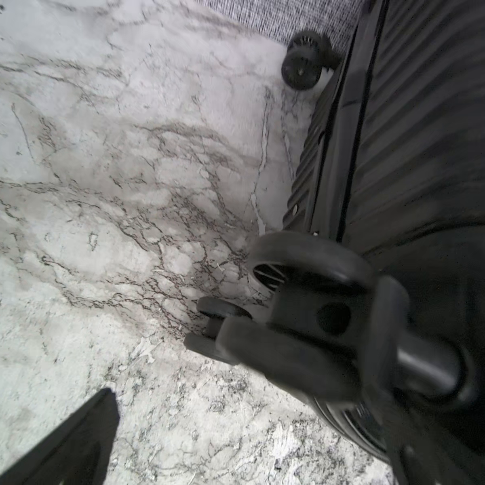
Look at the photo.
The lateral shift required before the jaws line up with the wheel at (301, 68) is 73 mm right.
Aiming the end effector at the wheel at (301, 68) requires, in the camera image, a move up.
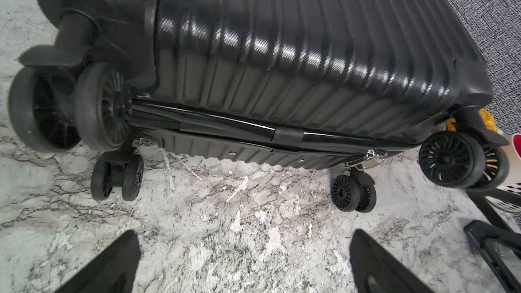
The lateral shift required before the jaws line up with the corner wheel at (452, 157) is 199 mm right.
